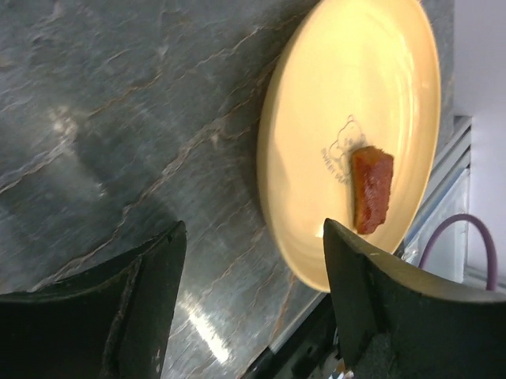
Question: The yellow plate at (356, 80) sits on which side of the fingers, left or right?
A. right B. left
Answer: A. right

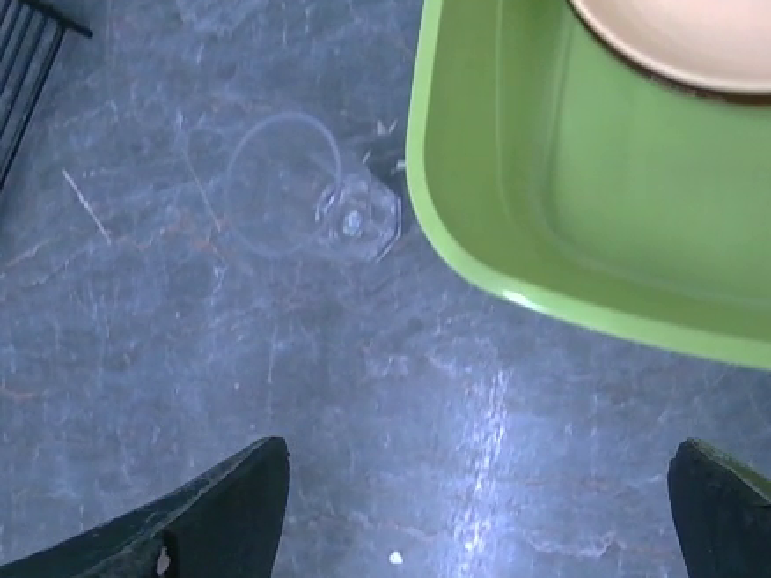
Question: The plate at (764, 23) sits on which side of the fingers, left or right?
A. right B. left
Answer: A. right

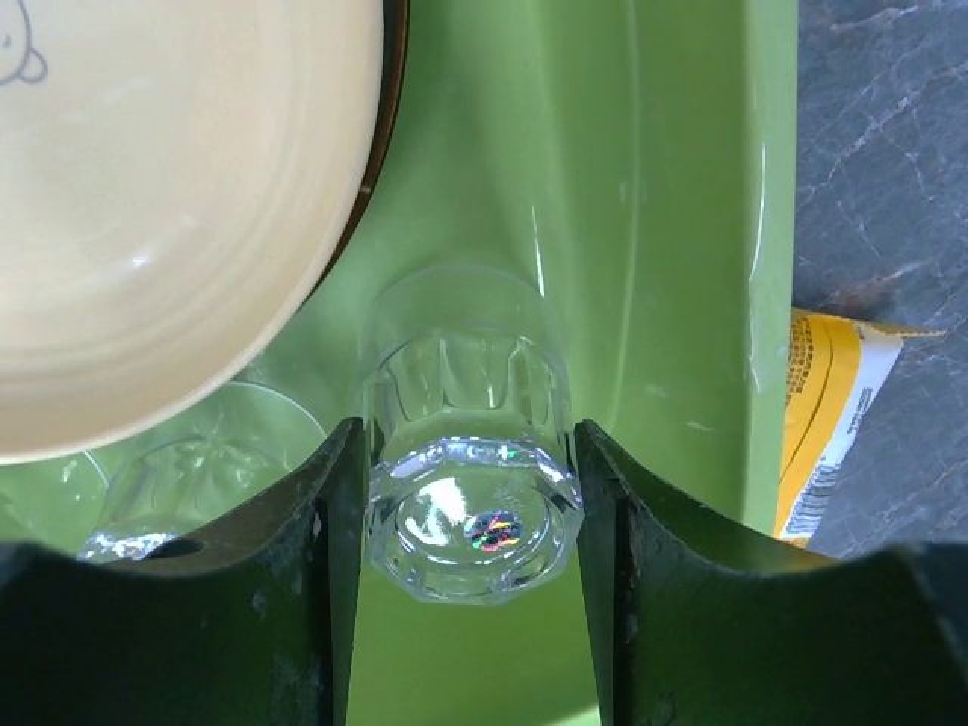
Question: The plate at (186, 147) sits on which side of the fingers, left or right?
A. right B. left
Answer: B. left

